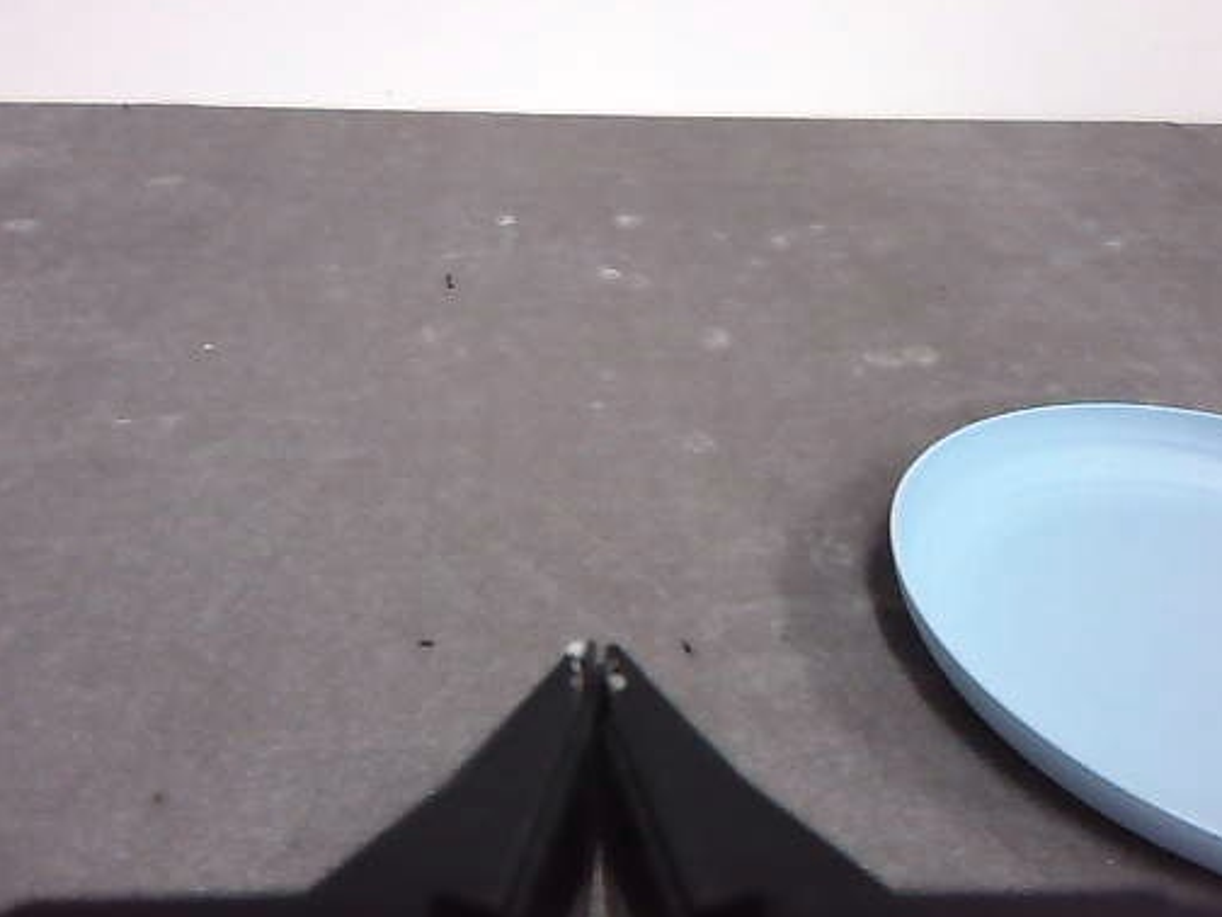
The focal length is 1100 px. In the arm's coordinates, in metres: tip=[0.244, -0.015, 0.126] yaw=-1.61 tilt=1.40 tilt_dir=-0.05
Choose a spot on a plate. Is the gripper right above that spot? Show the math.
Plate: pixel (1157, 614)
Going straight down, the gripper lands: below the image
Gap right in the image ≈ 0.172 m
Gap up in the image ≈ 0.168 m
Image right, in the arm's axes = (cos(yaw), sin(yaw)) = (cos(-1.61), sin(-1.61)) = (-0.039, -0.999)
Image up, in the arm's axes = (-sin(yaw), cos(yaw)) = (0.999, -0.039)
Move = gap right × image right + gap up × image up = 0.172 × (-0.039, -0.999) + 0.168 × (0.999, -0.039) = (0.161, -0.178) m
Target = tip + move = (0.244, -0.015) + (0.161, -0.178) = (0.405, -0.193) m
Distance to move = √(0.161² + (-0.178)²) = 0.240 m
Lined up (within 0.02 m)? 0.240 ≥ 0.02, so no
